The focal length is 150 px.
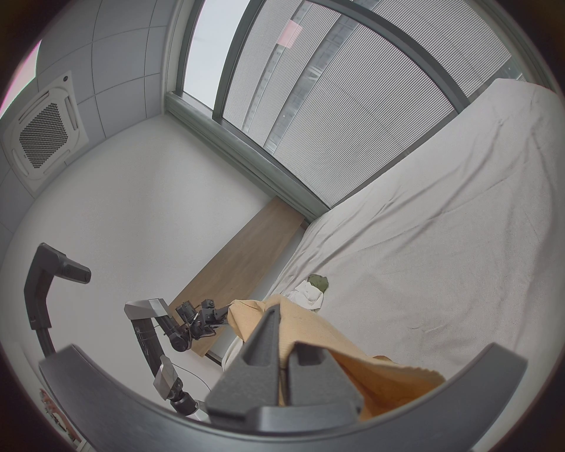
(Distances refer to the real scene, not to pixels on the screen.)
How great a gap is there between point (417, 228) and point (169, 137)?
7.456 feet

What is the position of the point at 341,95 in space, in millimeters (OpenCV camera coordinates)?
(415, -911, 821)

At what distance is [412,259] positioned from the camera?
0.324 meters

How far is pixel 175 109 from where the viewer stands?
1.347 m

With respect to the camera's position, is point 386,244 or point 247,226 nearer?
point 386,244

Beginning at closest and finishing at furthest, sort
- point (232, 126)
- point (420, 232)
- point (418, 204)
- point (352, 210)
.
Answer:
point (420, 232) → point (418, 204) → point (352, 210) → point (232, 126)

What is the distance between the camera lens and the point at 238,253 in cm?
117.4

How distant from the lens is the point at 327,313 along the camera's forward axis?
466 millimetres

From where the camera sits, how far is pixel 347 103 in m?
0.833

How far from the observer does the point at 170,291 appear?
0.897 meters

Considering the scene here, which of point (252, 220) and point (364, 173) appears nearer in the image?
point (364, 173)

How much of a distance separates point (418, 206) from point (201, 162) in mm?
1801

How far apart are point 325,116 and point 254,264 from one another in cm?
127.2

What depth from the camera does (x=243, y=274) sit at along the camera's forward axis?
43.80 inches

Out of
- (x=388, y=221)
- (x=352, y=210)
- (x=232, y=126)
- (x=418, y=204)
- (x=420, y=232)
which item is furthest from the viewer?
(x=232, y=126)

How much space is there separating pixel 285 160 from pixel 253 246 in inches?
34.14

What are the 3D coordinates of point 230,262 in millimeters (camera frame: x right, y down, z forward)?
(-391, 271, 1120)

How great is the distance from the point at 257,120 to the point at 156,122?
4.726 ft

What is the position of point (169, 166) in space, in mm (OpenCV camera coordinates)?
(-1143, -614, 1275)

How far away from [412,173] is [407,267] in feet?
1.710

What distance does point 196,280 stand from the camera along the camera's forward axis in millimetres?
963

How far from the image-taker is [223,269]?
3.530 ft
